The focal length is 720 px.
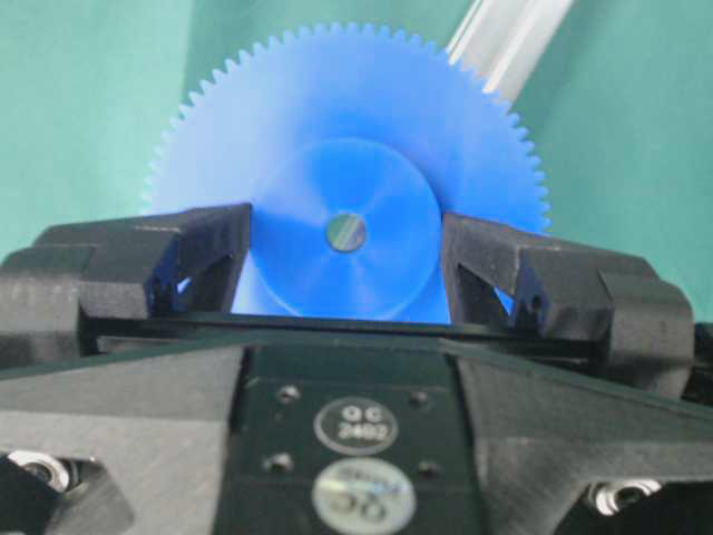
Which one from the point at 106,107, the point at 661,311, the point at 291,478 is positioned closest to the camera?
the point at 291,478

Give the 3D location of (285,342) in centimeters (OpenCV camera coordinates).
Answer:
(-0.9, 0.9, 9.9)

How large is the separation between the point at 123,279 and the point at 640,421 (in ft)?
0.255

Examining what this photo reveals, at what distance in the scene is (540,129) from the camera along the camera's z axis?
0.979ft

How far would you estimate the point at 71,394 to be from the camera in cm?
8.9

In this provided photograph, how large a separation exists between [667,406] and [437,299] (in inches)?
3.60

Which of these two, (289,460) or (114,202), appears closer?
(289,460)

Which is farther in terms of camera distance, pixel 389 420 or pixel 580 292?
pixel 580 292

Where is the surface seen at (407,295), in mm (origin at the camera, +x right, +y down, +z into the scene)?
(14, 5, 181)

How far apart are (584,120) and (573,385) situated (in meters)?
0.227

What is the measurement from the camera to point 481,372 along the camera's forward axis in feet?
0.315

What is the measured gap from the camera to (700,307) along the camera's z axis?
324mm

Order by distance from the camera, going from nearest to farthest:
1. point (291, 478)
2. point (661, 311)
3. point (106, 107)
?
point (291, 478)
point (661, 311)
point (106, 107)

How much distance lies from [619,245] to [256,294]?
19.3cm

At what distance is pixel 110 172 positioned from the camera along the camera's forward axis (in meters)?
0.289

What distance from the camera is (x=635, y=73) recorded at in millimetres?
295

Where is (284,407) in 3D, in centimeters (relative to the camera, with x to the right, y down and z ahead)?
(-0.8, 1.5, 8.6)

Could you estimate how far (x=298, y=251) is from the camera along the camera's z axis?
179 millimetres

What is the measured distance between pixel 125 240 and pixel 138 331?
1.7 cm

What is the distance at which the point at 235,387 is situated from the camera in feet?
0.297

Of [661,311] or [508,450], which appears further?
[661,311]

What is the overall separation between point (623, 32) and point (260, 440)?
10.60 inches

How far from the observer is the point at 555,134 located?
29.9 centimetres
